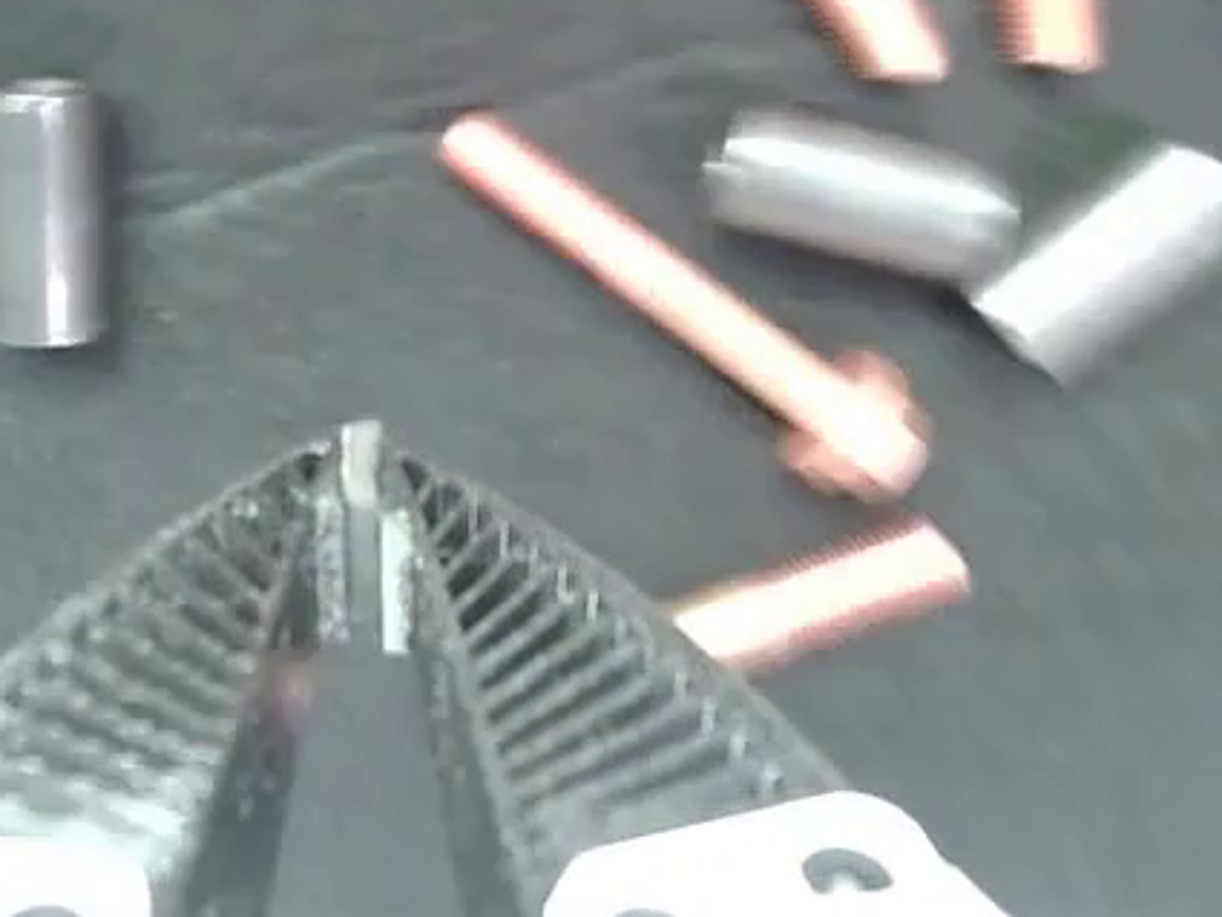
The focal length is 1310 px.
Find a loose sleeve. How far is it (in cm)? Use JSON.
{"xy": [44, 211], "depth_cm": 16.9}
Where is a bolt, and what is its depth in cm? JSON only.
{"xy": [680, 300], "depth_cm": 17.0}
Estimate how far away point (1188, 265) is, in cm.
17.1
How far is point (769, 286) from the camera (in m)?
0.175
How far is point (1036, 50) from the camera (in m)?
0.162
